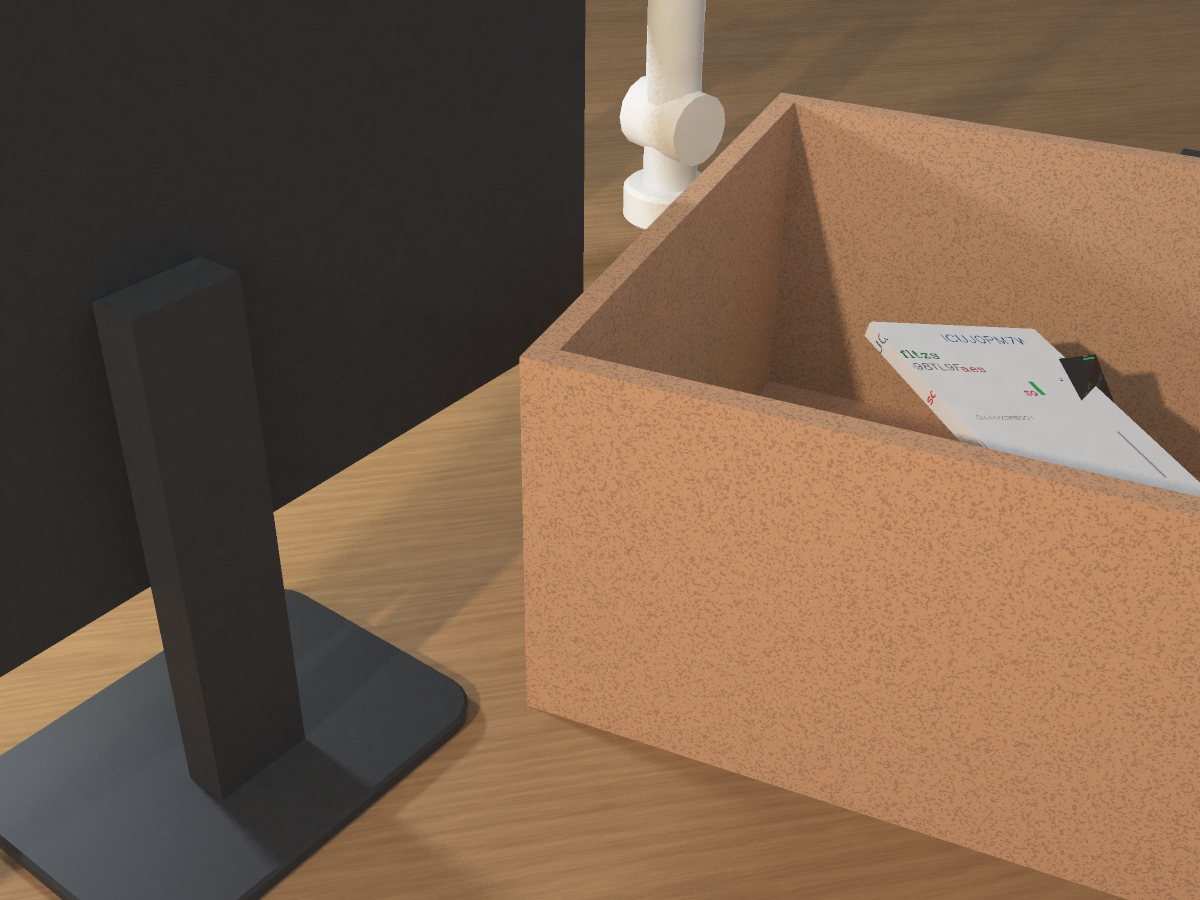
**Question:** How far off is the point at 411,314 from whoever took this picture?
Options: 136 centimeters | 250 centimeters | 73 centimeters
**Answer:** 73 centimeters

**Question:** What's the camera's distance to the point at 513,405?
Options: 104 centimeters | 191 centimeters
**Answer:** 104 centimeters

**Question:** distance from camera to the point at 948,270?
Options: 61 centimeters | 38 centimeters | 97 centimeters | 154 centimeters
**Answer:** 97 centimeters

